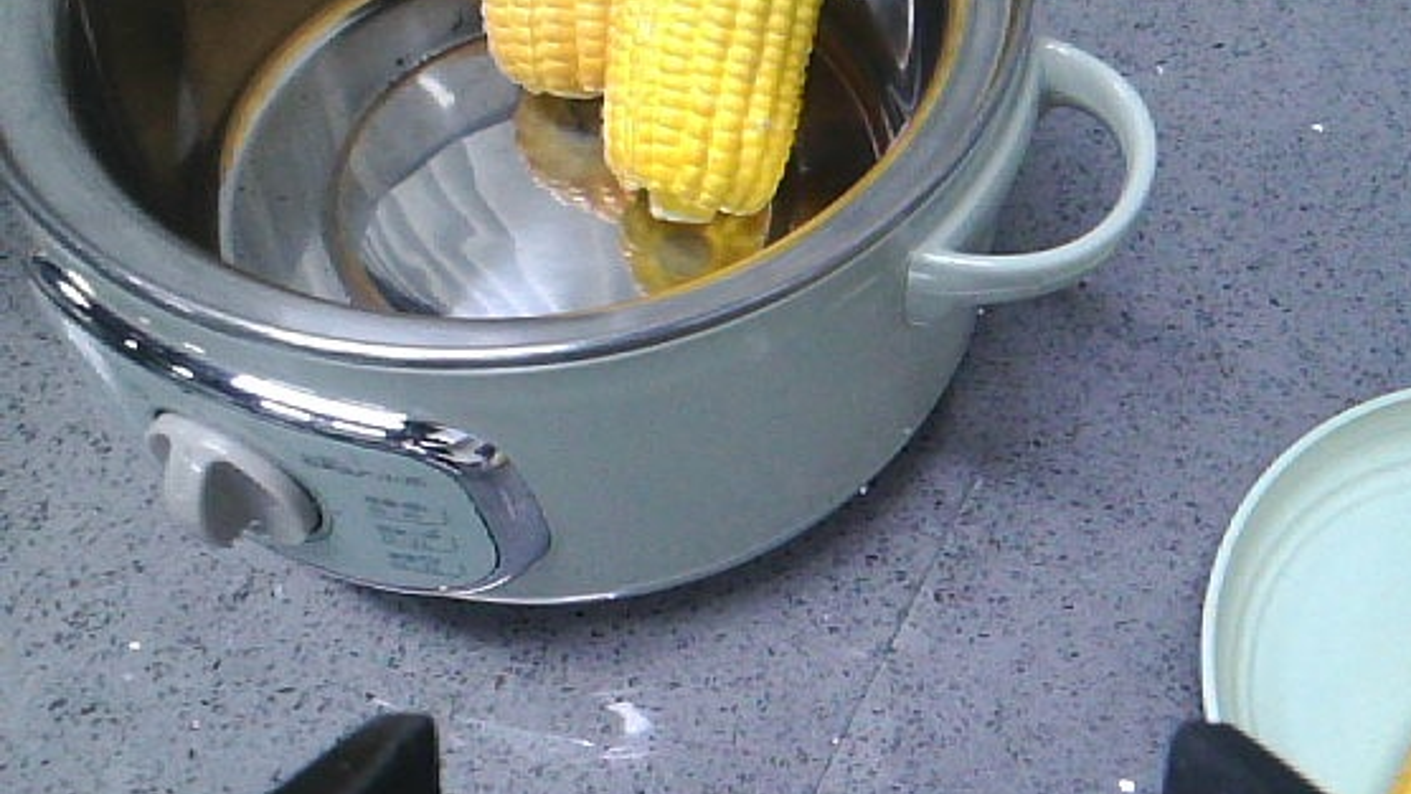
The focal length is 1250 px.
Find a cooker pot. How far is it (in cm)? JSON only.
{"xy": [397, 351], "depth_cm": 23.7}
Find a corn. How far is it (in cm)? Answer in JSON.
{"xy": [719, 3], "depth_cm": 30.3}
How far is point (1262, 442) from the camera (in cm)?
39.1
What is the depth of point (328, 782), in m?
0.099
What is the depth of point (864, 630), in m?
0.357
